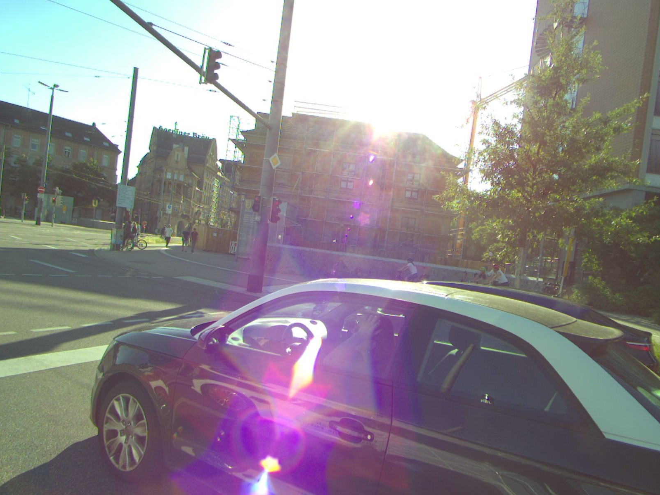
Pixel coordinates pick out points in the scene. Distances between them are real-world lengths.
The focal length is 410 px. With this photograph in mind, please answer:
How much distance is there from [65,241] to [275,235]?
13.8m

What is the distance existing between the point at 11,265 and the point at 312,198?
27.1 m

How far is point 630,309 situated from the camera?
2156 centimetres

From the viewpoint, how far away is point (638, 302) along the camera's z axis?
21461 mm

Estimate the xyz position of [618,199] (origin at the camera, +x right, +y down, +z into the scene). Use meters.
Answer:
(19.45, -3.10, 27.13)

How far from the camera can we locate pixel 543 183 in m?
8.59

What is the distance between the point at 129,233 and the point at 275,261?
404 inches

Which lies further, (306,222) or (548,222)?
(306,222)

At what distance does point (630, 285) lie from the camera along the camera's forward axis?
24204 millimetres

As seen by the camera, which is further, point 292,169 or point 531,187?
point 292,169

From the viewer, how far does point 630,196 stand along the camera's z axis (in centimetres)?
2602

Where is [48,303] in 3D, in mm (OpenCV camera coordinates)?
(-5214, 1003, 7620)

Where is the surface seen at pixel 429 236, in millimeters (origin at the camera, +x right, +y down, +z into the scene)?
(9345, -927, 38032)

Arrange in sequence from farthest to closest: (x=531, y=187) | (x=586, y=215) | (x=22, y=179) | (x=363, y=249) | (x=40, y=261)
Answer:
1. (x=22, y=179)
2. (x=363, y=249)
3. (x=40, y=261)
4. (x=531, y=187)
5. (x=586, y=215)

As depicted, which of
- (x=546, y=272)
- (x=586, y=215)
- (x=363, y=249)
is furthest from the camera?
(x=546, y=272)

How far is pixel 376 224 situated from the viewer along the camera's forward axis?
38.2 meters

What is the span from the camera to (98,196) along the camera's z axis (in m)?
76.2

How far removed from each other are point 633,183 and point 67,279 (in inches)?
542

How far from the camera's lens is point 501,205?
9099mm

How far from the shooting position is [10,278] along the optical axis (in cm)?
1016

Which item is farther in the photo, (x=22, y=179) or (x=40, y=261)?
(x=22, y=179)

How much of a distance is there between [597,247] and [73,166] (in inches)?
3143

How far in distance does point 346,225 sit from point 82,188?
59028 mm
